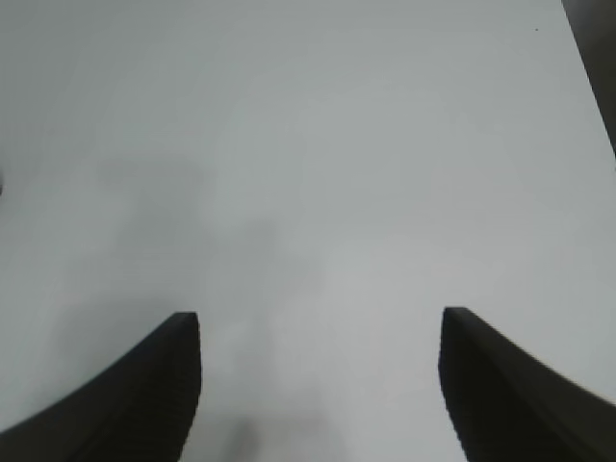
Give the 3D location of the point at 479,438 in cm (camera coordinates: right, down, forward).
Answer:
(2.5, 3.3, 7.1)

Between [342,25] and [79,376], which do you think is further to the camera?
[342,25]

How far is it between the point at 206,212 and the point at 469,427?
0.32 meters

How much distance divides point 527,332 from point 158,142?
1.062 ft

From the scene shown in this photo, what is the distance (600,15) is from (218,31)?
2.003 ft

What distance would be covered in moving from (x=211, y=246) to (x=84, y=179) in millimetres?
127

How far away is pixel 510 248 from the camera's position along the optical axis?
366 millimetres

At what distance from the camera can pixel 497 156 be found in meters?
0.41

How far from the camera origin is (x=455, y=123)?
432mm

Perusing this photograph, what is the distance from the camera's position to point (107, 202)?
1.277ft

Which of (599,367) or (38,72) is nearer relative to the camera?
(599,367)

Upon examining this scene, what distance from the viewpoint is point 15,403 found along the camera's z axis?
0.31 metres

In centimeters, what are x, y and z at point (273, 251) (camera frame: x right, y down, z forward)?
(-2.6, 2.8, 35.9)

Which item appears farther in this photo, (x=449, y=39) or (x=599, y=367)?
(x=449, y=39)

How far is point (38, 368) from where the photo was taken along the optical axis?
0.32 metres

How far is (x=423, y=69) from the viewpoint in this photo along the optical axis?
0.47 meters

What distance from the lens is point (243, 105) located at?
1.430ft

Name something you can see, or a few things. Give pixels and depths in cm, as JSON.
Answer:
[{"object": "dark strip", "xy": [597, 58], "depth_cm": 80.9}]
